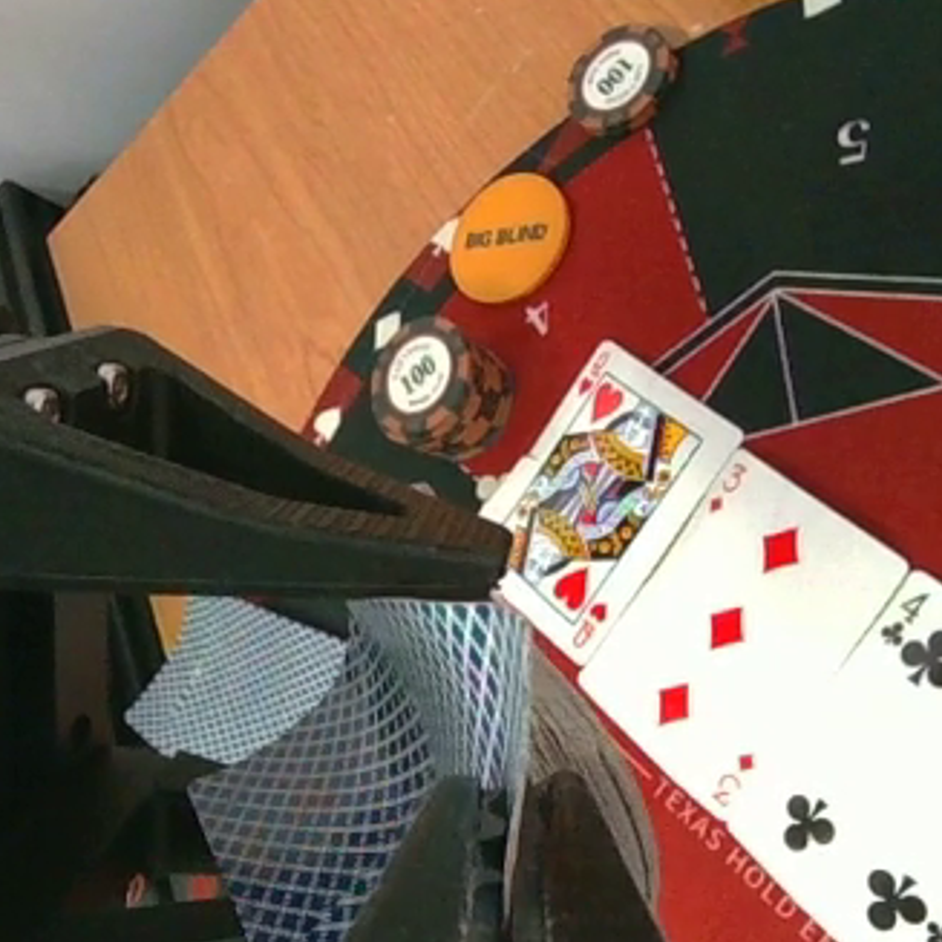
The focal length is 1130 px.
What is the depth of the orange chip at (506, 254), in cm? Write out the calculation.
Physical size: about 4.9 cm
Edges: (489, 305), (533, 174)
Size in pixels = sqrt((533 - 489)^2 + (305 - 174)^2) = 138 px
Distance from the camera = focal length * physical size / size in pixels = 1130 * 4.9 / 138 = 40.1 cm
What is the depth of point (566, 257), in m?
0.383
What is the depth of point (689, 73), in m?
0.374
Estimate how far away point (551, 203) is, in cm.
38.9
